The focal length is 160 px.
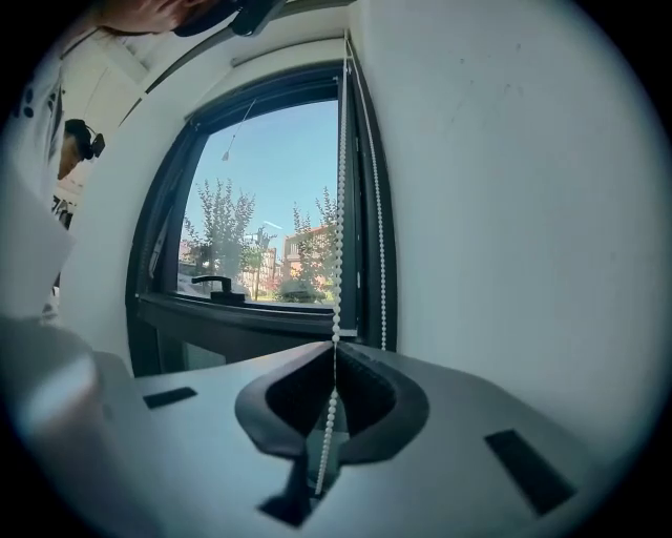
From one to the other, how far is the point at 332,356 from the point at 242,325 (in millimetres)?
233

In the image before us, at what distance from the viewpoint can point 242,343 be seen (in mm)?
251

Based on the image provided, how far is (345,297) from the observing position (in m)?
0.23

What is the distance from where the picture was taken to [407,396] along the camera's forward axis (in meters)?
0.05

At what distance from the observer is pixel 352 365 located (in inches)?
3.22

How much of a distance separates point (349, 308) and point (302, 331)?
0.08 m

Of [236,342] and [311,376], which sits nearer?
[311,376]

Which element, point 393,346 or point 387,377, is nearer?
point 387,377

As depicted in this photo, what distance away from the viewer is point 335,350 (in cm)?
9.6

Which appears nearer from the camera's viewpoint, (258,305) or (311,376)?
(311,376)

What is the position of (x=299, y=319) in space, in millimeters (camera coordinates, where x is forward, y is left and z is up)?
(239, 58, -83)

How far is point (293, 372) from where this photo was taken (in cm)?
6.5

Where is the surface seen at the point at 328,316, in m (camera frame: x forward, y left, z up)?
(0.248, 0.014, -0.080)

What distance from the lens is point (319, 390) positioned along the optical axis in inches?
3.25

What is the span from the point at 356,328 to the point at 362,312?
0.99 inches

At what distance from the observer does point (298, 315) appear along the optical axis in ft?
0.82

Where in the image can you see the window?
[263, 231]

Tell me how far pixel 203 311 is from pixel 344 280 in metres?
0.30
